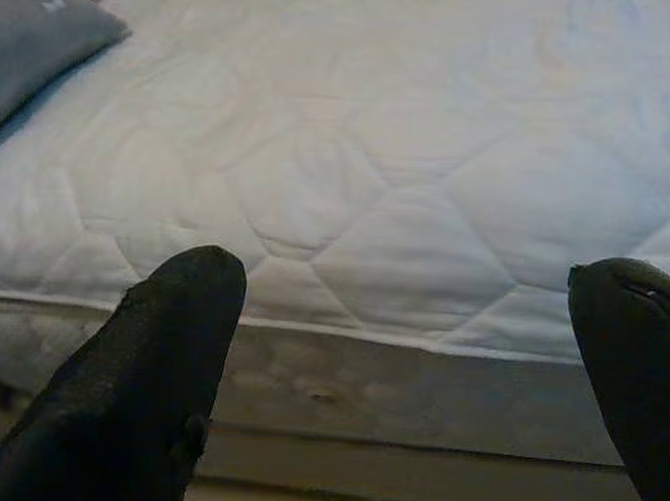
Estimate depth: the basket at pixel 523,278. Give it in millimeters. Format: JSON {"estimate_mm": null}
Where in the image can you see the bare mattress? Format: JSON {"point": [412, 123]}
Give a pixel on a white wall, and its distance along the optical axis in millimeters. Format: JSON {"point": null, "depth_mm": null}
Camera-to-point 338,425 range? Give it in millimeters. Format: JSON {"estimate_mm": 538}
